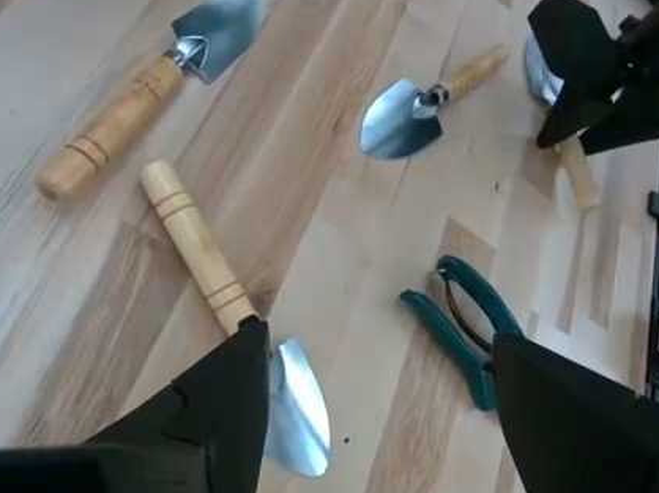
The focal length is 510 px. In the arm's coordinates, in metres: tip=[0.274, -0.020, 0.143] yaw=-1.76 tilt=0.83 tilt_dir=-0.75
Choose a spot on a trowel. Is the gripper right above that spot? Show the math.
Trowel: pixel (232, 301)
Spot straight below the gripper: (208, 403)
Offset right in the picture ≈ 0.003 m
Offset up in the picture ≈ 0.046 m
Picture right, in the arm's axes = (cos(yaw), sin(yaw)) = (cos(-1.76), sin(-1.76)) = (-0.188, -0.982)
Picture up, in the arm's axes = (-sin(yaw), cos(yaw)) = (0.982, -0.188)
Move = offset right × picture right + offset up × picture up = 0.003 × (-0.188, -0.982) + 0.046 × (0.982, -0.188) = (0.045, -0.012) m
Target = tip + move = (0.274, -0.020) + (0.045, -0.012) = (0.319, -0.032) m
Distance to move = √(0.045² + (-0.012)²) = 0.047 m
Lined up (within 0.02 m)? 0.047 ≥ 0.02, so no
